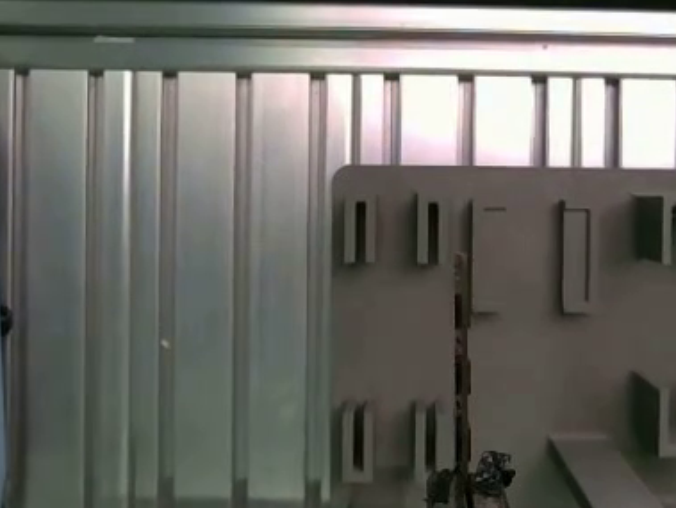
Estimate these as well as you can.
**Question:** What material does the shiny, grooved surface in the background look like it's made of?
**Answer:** Metal

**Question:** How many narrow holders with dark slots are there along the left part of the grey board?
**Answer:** Four holders

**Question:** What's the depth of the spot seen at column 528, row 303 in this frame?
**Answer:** Estimated at 36.7 cm.

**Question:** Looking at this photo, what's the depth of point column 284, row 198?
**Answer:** Looks like 38.1 cm.

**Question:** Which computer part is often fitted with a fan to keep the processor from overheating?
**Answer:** The heat sink

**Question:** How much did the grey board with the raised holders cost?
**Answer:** The photo can't tell me what the grey board cost.

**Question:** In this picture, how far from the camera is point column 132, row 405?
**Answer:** Somewhere near 39.8 cm.

